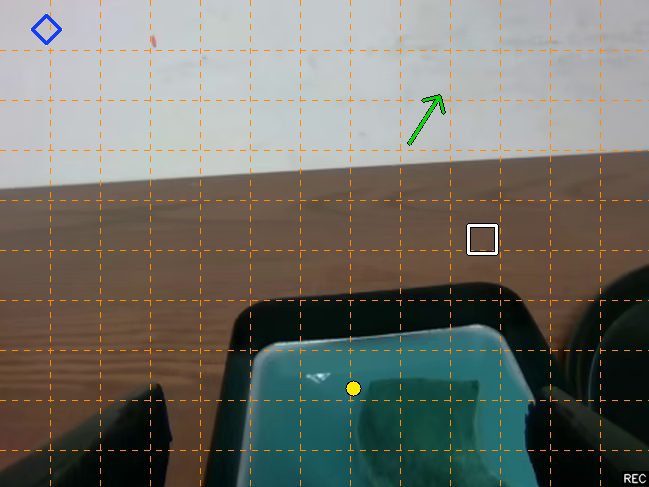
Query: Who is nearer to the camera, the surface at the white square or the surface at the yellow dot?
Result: the surface at the yellow dot
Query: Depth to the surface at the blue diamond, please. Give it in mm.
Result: 531 millimetres
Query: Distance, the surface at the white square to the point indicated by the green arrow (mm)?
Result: 203 millimetres
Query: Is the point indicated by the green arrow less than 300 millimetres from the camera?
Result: nope
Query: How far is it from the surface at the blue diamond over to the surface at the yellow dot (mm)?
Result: 511 millimetres
